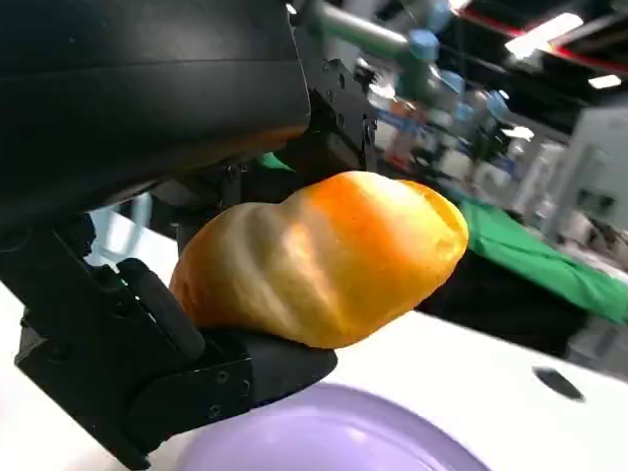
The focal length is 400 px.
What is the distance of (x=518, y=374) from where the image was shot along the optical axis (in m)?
0.440

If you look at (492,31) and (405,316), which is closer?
(405,316)

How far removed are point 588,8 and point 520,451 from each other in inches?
163.54

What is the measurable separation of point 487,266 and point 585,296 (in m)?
0.170

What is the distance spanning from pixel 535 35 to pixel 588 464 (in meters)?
4.373

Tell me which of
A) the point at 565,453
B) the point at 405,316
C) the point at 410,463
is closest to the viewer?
the point at 410,463

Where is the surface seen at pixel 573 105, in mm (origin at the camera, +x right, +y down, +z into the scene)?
(2801, -1416, 4260)

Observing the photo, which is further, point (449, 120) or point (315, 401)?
point (449, 120)

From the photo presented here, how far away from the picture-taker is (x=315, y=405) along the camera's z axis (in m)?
0.247

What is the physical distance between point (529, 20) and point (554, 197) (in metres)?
3.306

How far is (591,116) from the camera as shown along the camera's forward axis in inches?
47.41

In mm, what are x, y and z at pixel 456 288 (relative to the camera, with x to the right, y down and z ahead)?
(258, 97, 721)

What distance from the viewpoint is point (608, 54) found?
3642mm

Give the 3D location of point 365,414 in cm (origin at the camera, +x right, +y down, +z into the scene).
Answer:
(3.3, 11.7, 25.7)

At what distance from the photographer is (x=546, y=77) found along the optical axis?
4.310m

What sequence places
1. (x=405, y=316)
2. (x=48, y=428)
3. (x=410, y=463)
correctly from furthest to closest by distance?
(x=405, y=316) > (x=410, y=463) > (x=48, y=428)

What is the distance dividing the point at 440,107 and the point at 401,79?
0.408 feet

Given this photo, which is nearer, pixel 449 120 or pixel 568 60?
pixel 449 120

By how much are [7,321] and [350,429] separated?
0.220 meters

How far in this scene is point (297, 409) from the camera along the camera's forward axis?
24.1 cm

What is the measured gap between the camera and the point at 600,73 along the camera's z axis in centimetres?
376.7

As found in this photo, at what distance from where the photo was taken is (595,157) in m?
1.116

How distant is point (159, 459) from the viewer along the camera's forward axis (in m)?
0.194
